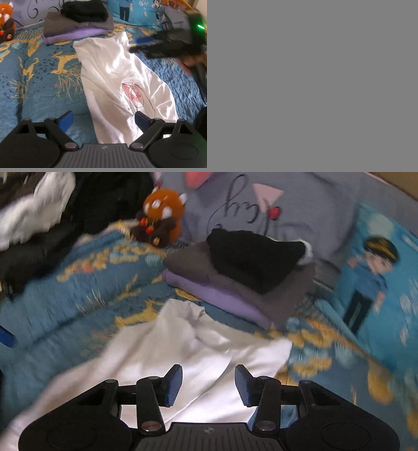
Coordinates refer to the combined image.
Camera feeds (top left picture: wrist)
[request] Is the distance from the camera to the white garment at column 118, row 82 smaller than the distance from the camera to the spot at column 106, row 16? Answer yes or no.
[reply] yes
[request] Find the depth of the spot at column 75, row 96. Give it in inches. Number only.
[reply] 10.9
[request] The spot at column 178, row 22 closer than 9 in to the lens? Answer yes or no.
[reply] no
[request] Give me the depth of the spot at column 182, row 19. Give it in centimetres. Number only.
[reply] 51.5
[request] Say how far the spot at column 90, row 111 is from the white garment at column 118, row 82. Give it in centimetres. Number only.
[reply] 9.7
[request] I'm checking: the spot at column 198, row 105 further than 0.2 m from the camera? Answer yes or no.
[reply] yes
